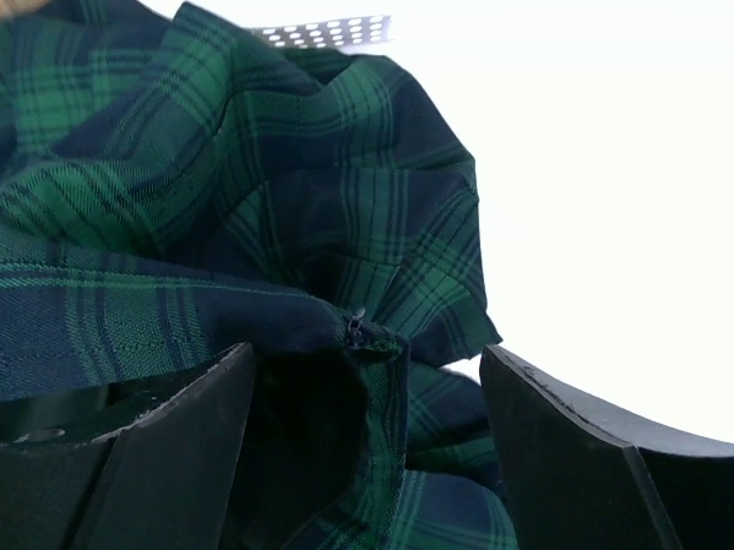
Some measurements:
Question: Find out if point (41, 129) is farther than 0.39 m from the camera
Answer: no

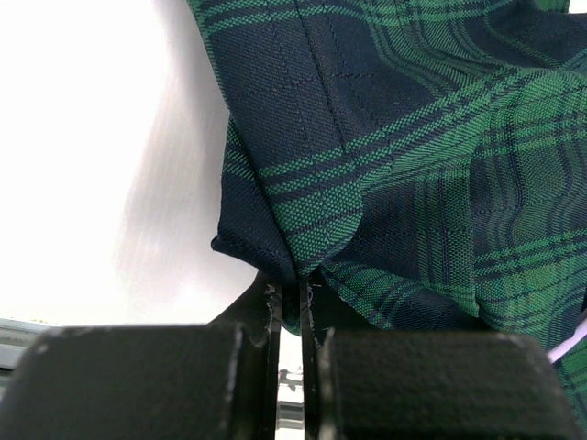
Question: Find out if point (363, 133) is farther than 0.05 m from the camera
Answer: yes

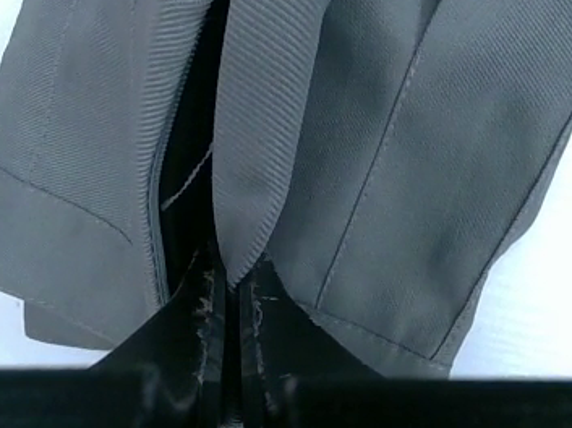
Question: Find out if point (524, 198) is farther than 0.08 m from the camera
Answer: yes

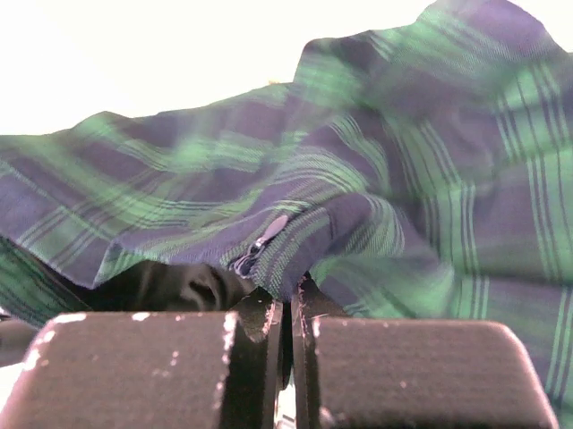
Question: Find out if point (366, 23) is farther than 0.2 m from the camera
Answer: yes

